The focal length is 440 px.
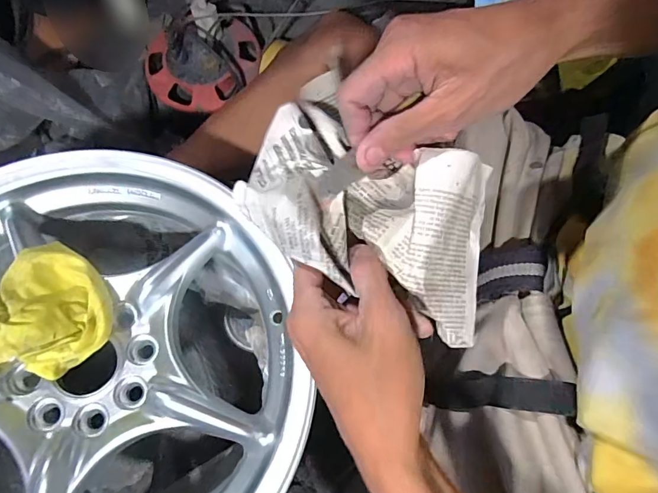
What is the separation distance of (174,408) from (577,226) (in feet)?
1.21

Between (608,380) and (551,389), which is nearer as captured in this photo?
(608,380)

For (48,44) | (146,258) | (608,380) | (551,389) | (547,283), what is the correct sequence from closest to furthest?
(608,380), (551,389), (547,283), (146,258), (48,44)

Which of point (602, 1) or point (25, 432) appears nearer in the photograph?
point (602, 1)

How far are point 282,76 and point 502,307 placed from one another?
0.35m

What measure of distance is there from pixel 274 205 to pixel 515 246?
0.23m

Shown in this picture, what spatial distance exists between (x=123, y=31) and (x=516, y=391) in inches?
34.66

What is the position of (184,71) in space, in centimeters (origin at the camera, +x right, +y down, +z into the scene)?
(-24.2, -29.3, 72.2)

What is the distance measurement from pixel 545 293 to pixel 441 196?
14.6 centimetres

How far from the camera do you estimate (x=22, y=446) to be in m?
0.34

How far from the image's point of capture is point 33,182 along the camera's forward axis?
1.376 ft

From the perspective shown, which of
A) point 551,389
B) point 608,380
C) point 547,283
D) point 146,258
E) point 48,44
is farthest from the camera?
point 48,44

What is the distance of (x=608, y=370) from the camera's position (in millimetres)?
247

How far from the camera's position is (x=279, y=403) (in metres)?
0.40

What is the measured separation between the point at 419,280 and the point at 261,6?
76.0 centimetres

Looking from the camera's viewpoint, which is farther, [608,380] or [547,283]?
[547,283]

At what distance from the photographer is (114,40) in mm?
815

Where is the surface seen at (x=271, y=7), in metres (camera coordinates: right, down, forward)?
(-0.110, -0.460, 0.836)

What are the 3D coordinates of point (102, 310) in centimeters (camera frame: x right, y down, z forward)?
(-20.2, 5.7, 38.0)

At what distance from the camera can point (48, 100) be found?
25.19 inches

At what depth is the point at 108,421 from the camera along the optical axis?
367 millimetres

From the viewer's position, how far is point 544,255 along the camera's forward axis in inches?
14.53

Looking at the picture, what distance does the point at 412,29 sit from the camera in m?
0.25
